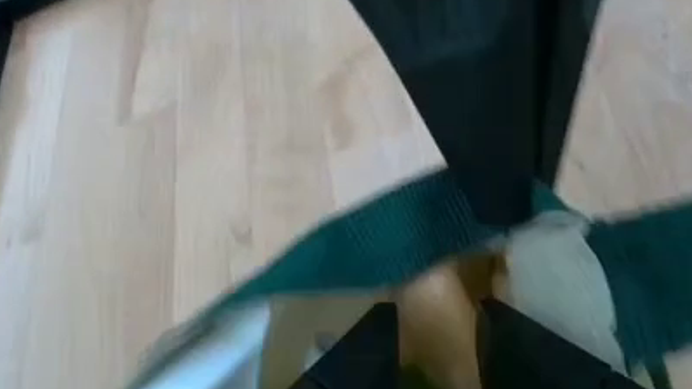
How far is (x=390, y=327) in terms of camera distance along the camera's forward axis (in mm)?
91

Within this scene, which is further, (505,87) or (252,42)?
(252,42)

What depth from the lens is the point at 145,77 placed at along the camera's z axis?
1.234 ft

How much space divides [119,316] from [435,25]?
25.5 centimetres

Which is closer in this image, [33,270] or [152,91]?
[33,270]

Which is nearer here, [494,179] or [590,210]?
[494,179]

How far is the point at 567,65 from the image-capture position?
0.339 feet

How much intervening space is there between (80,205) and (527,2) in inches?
12.36

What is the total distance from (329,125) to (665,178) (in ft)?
0.534

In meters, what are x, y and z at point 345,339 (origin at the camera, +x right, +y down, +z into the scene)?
(0.000, 0.022, 0.086)

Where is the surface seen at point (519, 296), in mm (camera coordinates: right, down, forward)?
(29, 17, 92)

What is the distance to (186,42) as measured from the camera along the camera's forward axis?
1.241 feet

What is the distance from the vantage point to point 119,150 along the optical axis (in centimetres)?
35.2

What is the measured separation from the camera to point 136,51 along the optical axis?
393 mm

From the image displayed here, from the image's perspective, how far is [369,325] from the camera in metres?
0.091

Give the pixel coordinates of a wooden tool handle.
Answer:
(439,322)

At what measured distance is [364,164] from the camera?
0.282m

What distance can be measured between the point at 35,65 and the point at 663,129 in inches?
16.40
